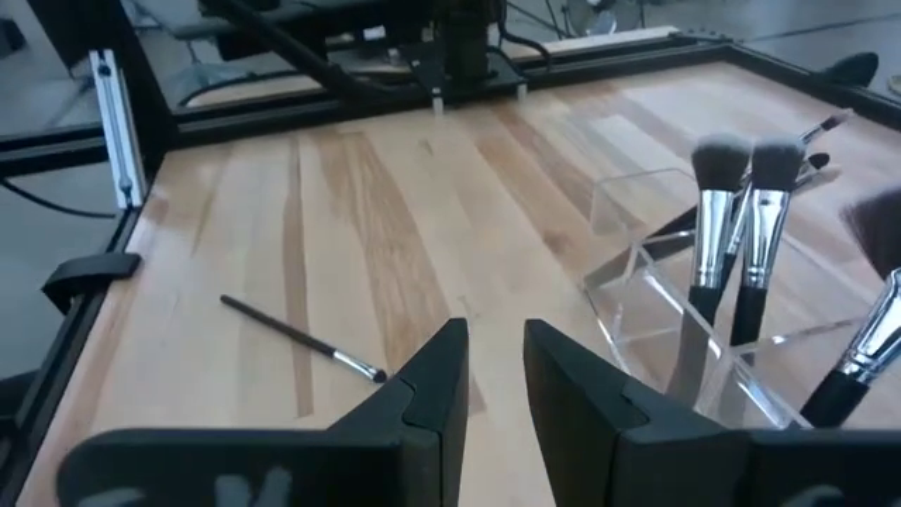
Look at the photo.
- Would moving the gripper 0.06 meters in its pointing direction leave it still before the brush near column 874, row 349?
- no
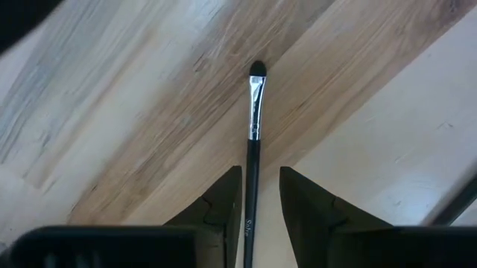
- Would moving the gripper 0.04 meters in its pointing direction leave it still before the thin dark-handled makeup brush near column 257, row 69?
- no
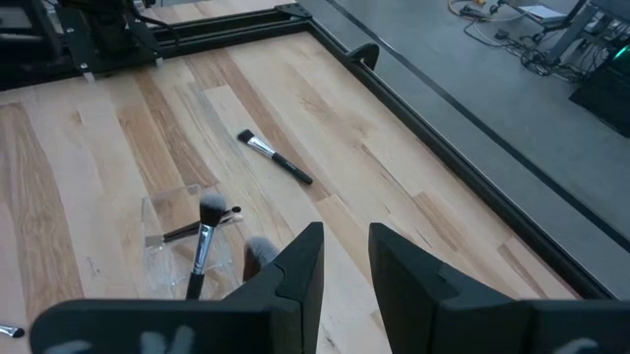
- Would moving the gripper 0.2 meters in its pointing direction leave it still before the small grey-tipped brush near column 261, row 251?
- no
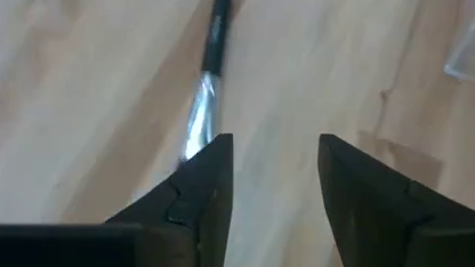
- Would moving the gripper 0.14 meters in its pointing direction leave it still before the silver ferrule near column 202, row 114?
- no
